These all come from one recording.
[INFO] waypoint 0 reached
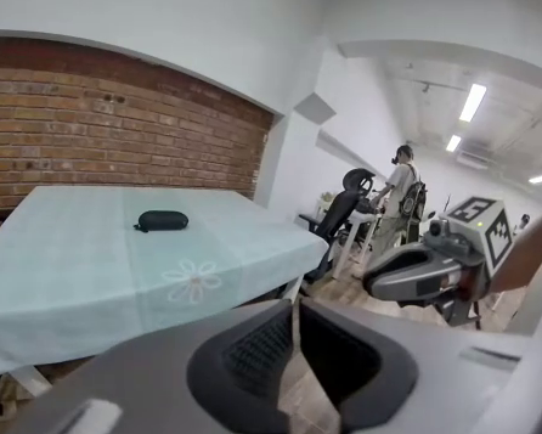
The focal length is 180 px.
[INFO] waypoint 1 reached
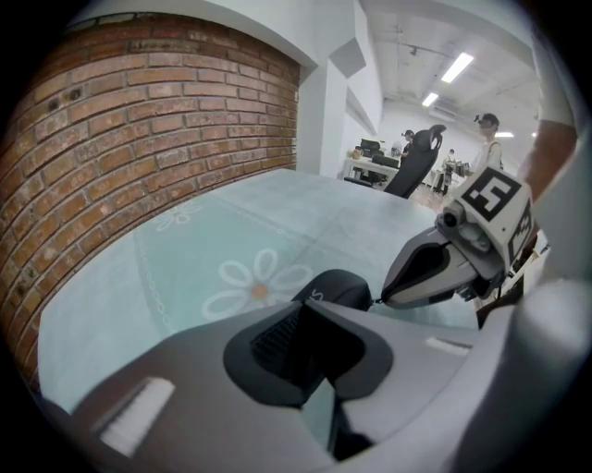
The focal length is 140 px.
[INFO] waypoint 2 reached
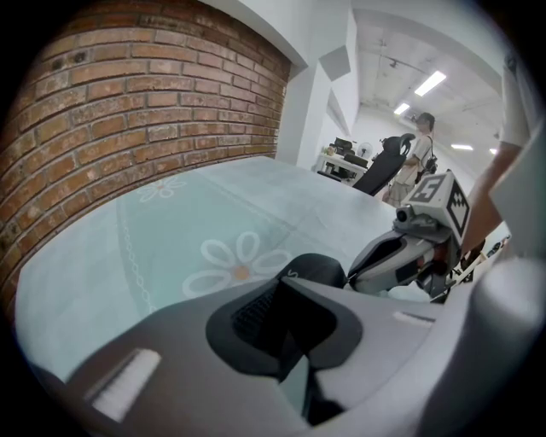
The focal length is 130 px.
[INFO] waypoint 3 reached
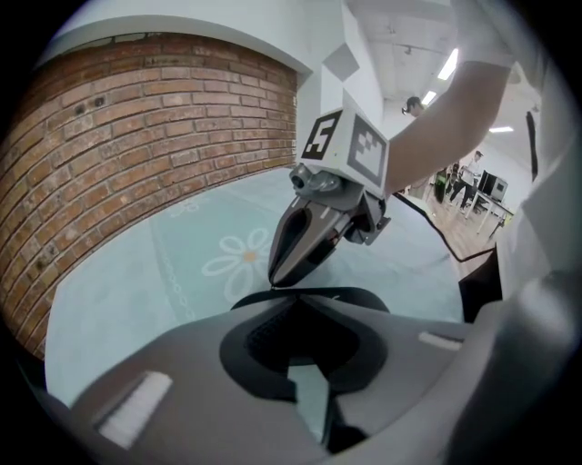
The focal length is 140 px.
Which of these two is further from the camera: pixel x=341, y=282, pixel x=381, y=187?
pixel x=341, y=282
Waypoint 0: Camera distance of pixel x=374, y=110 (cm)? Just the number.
234.9
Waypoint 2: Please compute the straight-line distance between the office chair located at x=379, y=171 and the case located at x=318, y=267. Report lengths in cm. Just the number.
92.1
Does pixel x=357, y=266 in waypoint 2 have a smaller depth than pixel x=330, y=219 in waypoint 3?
No
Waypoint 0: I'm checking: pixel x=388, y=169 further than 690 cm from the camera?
No
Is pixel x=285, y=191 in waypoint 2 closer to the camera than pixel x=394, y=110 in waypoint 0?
Yes
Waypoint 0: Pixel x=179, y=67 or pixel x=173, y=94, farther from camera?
pixel x=173, y=94
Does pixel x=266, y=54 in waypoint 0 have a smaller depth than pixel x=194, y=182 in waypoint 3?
No
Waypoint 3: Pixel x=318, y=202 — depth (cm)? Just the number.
13.8
